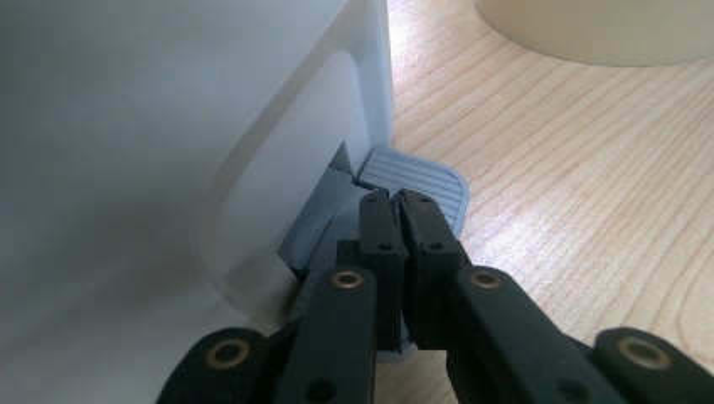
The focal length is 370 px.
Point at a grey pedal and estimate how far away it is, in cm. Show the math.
Position in the image: (416, 179)
Opposite edges: (369, 158), (467, 208)
Size in pixels = sqrt((467 - 369)^2 + (208 - 158)^2) = 110 px
Actual size ≈ 3.6 cm
Depth = focal length * actual size / size in pixels = 370 * 3.6 / 110 = 12.1 cm
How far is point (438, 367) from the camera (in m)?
0.109
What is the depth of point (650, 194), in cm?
12.4
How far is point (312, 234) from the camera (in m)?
0.100
